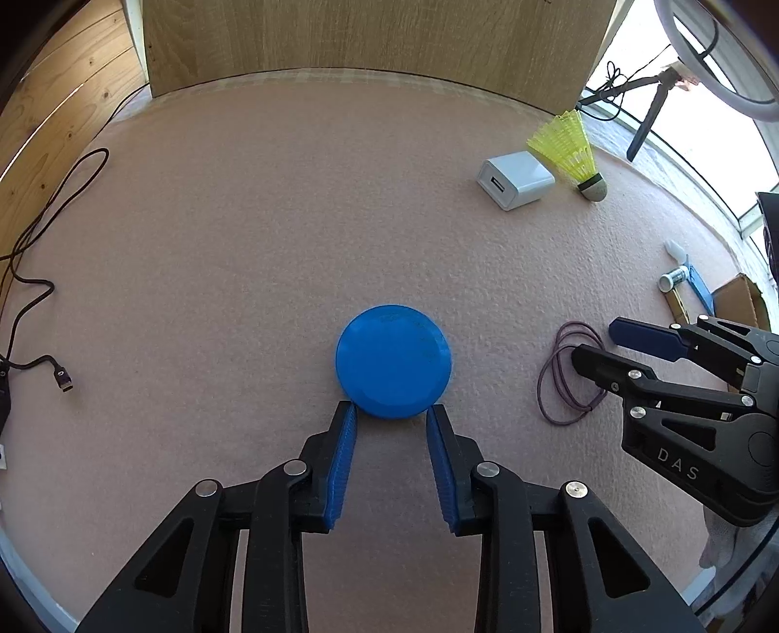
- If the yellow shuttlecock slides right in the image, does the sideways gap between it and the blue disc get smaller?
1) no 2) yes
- 1
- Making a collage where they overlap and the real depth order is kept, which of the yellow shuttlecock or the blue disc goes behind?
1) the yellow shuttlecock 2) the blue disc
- 1
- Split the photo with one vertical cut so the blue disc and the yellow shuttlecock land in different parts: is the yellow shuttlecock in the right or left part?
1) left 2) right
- 2
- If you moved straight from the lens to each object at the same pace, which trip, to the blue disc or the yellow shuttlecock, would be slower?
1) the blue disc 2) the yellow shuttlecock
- 2
